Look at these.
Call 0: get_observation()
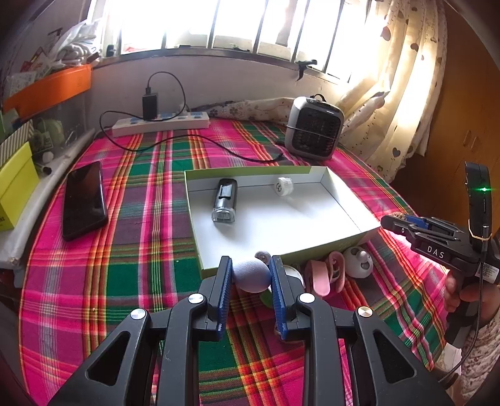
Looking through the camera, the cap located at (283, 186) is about 27 cm away.
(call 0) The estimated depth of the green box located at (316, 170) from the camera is 31 cm.
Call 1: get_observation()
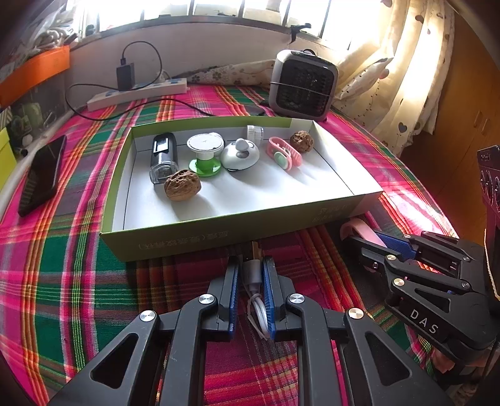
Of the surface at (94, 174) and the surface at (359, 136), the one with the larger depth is the surface at (359, 136).
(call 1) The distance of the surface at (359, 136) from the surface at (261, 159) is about 29 cm.
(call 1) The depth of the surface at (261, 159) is 21 cm.
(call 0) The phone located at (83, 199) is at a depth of 20 cm.
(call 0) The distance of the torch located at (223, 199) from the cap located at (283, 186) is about 9 cm.
